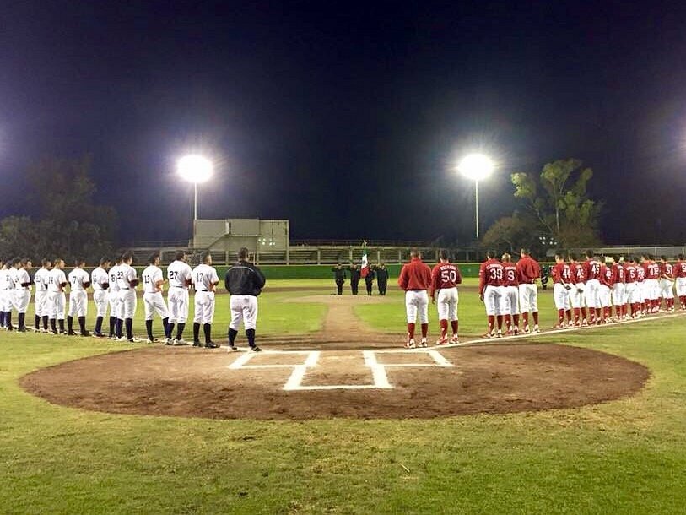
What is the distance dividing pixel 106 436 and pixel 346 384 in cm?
327

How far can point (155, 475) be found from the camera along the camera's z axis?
4211mm

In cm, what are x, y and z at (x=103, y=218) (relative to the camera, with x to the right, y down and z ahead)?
(-2918, -477, 6491)

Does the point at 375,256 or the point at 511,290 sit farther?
the point at 375,256

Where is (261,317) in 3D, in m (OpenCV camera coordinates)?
(-2.84, 2.13, 18.53)

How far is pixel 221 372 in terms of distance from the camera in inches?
336

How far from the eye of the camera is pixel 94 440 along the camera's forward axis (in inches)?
204

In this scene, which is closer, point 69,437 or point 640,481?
point 640,481

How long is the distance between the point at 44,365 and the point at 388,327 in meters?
8.78

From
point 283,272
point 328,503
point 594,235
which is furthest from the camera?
point 594,235

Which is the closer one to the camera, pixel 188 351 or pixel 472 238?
pixel 188 351

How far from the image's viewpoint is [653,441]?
4.78 m

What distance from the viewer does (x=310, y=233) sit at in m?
79.3

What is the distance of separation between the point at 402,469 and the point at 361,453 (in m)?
0.51

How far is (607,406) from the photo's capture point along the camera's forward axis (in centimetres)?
609

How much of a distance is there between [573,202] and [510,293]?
173ft

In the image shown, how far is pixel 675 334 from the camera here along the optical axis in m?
12.3

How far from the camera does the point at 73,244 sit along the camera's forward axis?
187 feet

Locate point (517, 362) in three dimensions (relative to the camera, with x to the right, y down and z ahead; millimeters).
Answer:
(3056, 1839, 9009)

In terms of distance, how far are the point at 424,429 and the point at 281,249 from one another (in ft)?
182

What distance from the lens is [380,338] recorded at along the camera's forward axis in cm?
1310

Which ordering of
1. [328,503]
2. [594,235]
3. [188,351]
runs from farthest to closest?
[594,235]
[188,351]
[328,503]

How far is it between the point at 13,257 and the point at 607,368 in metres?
57.5
